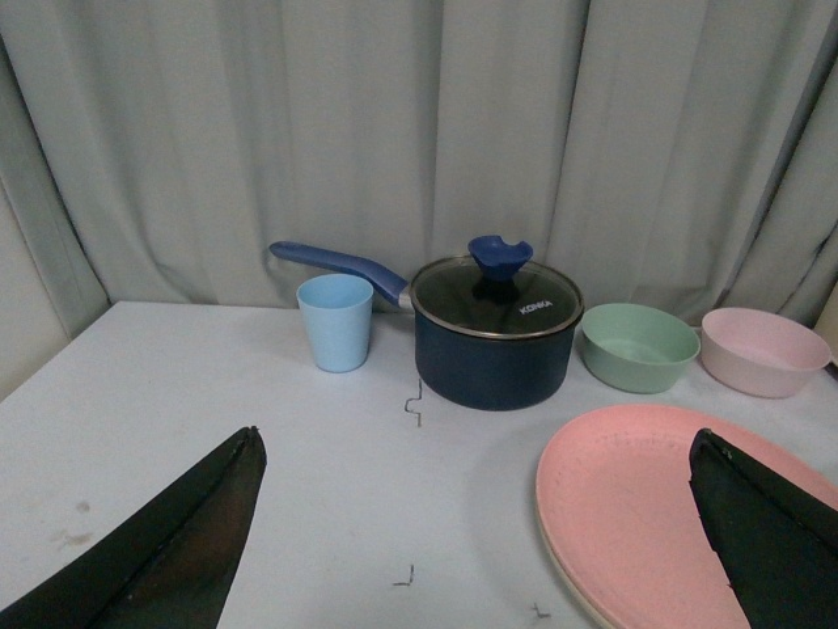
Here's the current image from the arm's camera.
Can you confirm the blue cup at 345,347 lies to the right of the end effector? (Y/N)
N
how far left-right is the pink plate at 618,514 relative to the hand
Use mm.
right 140
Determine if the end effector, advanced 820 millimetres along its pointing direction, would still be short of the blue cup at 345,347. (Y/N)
N
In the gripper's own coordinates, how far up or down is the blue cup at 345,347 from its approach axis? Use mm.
down 219
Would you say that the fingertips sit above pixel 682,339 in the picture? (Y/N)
N
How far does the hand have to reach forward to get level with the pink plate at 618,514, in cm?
18.7
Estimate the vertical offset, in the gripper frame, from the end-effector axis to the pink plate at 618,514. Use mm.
down 248
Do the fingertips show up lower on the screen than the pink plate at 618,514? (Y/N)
N
